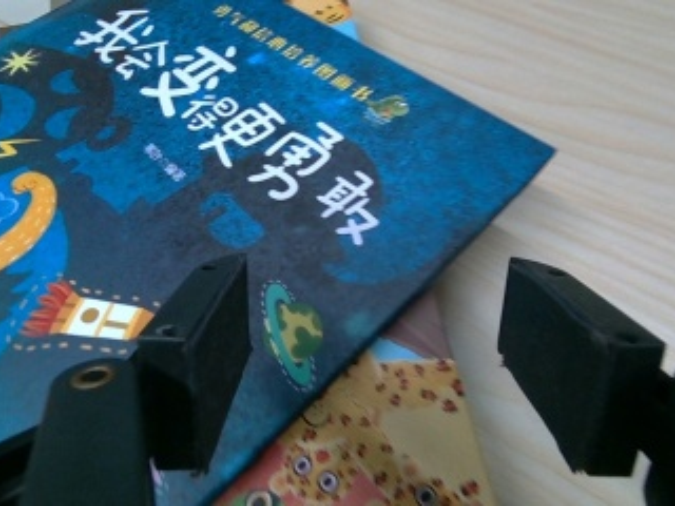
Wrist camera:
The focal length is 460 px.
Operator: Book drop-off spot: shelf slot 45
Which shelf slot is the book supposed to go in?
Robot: Shelf slot 45
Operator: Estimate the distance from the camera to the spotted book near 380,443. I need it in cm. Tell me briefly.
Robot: 11.4cm, roughly.
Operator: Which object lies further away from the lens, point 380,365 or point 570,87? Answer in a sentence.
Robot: I think point 570,87.
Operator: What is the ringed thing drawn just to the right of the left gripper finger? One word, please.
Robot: Planet
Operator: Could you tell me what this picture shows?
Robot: A black two-fingered gripper hovers over a dark blue children's book with Chinese writing, which lies on top of another illustrated book on a pale wooden surface.
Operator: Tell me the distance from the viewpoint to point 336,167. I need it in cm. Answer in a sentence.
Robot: The camera is 14.8cm from point 336,167.
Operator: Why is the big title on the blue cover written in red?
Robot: The big title is actually written in white, not red.
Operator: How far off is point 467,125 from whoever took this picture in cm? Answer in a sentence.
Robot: I'd estimate 16.0cm.
